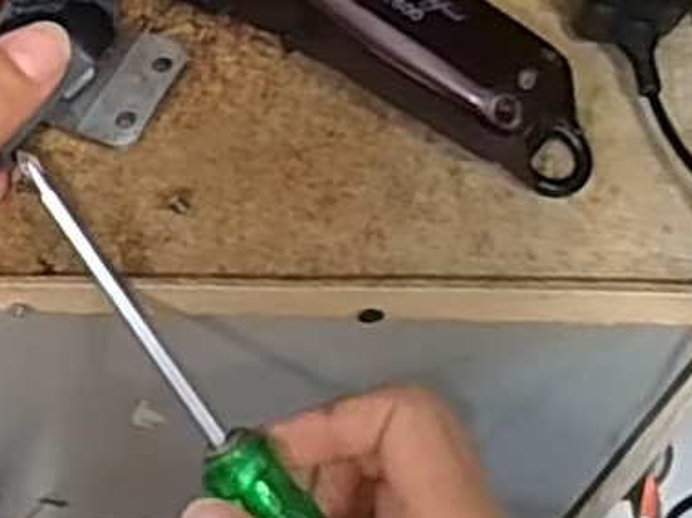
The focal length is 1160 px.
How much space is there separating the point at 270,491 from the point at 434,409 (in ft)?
0.169

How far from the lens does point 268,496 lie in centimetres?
33.0

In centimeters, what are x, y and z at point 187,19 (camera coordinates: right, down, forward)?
(-5.4, -8.2, 38.8)

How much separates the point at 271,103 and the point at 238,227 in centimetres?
4.7

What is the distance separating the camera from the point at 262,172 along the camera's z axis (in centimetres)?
36.1

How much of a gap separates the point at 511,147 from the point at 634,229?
0.045 meters

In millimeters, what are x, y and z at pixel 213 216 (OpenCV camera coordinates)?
(-41, -13, 353)

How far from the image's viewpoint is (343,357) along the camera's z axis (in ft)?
1.290

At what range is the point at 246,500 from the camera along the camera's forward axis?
0.329m

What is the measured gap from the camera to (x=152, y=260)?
0.346 metres

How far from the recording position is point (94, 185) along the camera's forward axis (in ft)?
1.174

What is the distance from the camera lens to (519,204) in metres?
0.359

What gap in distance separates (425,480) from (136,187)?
0.124 meters

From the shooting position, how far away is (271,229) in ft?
1.158

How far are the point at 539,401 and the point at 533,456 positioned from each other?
5.9 centimetres

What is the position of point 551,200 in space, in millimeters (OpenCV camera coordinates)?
(61, -18, 359)

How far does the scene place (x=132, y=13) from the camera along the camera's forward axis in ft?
1.276

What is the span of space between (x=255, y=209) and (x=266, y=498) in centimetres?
8.6
